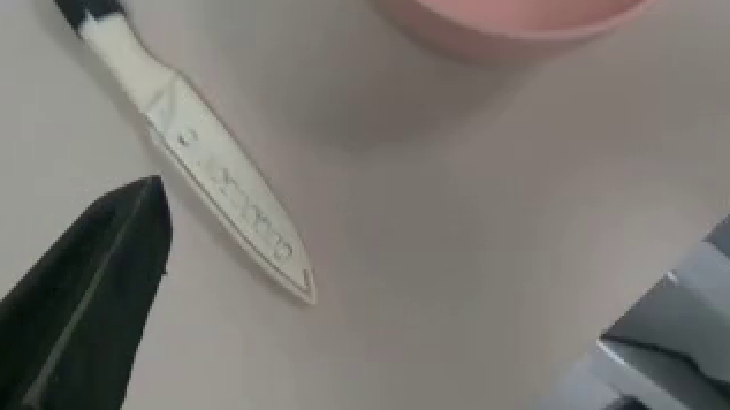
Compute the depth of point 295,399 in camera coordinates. 0.304 m.
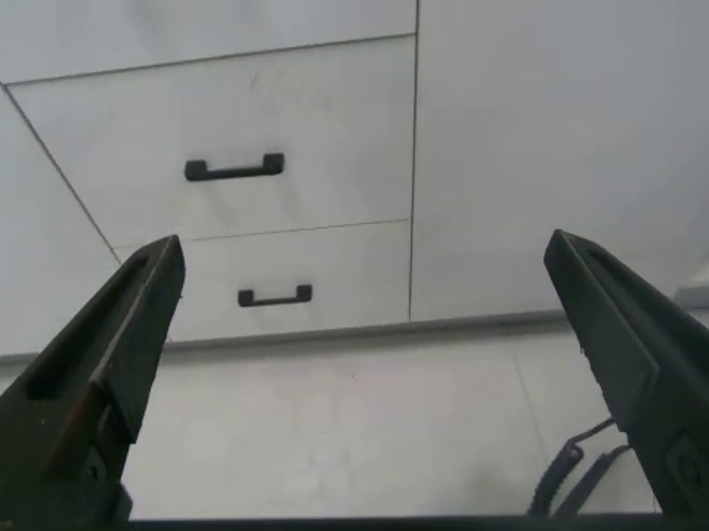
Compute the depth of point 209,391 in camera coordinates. 0.802 m.
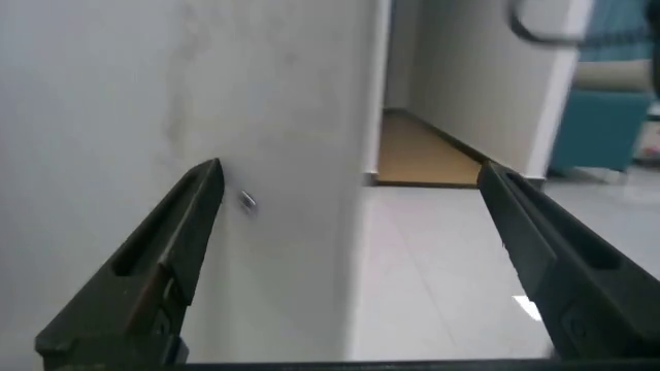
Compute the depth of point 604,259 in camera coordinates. 0.079 m.
